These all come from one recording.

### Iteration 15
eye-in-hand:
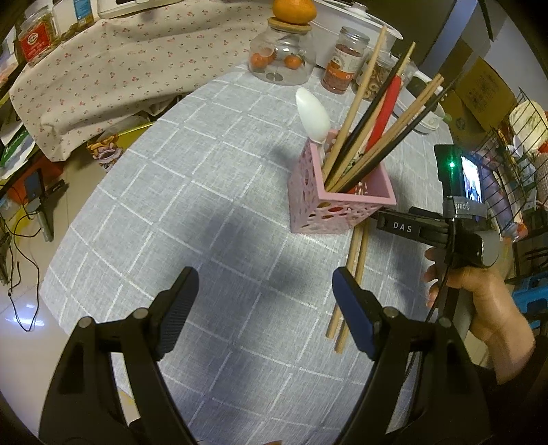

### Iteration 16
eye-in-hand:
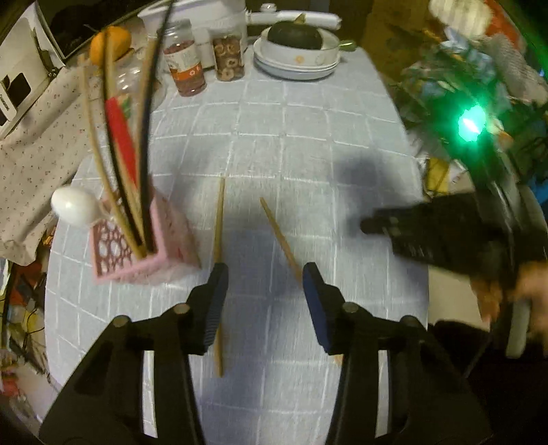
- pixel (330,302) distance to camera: 8.5 centimeters
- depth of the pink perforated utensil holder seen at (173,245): 16.6 centimeters
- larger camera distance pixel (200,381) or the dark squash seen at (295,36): The dark squash seen at (295,36)
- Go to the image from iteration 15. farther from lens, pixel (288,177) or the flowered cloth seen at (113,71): The flowered cloth seen at (113,71)
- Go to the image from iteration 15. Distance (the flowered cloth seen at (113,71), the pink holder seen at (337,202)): 55.7 centimeters
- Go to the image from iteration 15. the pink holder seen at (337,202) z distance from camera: 15.8 centimeters
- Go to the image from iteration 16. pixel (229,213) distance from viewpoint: 25.1 centimeters
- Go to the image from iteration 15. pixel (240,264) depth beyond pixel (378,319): 15.0 centimeters
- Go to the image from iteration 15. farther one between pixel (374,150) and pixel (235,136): Pixel (235,136)
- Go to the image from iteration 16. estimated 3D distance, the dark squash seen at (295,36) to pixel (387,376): 51.8 centimeters
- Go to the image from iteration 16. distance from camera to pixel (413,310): 19.9 centimeters
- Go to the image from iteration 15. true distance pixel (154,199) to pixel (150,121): 45.0 centimeters
